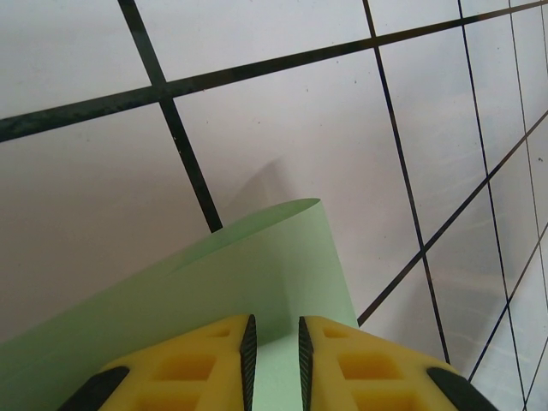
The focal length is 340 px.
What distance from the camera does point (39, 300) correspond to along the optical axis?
2.62 inches

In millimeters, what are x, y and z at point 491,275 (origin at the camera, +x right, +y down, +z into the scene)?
(151, 47, 230)

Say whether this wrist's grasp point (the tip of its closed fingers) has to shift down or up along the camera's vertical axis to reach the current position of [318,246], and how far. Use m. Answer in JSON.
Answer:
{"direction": "up", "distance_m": 0.021}

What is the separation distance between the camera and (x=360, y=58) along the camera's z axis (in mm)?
135

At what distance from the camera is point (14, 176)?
6.4 cm

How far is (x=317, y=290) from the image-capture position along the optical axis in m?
0.114

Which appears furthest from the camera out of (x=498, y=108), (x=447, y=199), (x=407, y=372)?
(x=498, y=108)

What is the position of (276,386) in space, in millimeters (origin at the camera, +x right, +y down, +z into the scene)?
(1, 54, 102)

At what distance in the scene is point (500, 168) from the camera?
0.241 meters

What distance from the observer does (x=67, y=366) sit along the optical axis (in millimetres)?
67

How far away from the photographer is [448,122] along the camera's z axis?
186 millimetres

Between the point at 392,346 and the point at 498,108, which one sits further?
the point at 498,108

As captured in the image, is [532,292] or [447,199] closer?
[447,199]

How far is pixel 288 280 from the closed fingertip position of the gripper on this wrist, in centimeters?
1.7

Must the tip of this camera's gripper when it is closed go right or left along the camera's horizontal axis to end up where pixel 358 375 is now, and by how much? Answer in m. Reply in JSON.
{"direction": "right", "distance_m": 0.017}

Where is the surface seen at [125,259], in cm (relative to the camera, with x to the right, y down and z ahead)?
(-3.4, 1.2, 7.7)

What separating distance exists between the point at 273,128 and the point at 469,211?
15.9cm

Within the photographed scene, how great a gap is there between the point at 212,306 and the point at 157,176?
0.036 meters

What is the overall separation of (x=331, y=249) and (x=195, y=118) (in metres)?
0.063

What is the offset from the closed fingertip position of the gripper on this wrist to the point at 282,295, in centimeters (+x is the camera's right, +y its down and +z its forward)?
(0.2, -0.7, 1.0)

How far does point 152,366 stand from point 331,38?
0.118m

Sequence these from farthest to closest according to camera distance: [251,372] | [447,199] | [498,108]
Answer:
[498,108] > [447,199] > [251,372]

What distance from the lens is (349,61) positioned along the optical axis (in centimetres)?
13.0

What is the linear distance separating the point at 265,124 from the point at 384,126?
6.7cm

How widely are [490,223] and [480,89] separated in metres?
0.089

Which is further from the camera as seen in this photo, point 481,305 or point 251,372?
point 481,305

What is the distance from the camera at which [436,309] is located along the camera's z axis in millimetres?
177
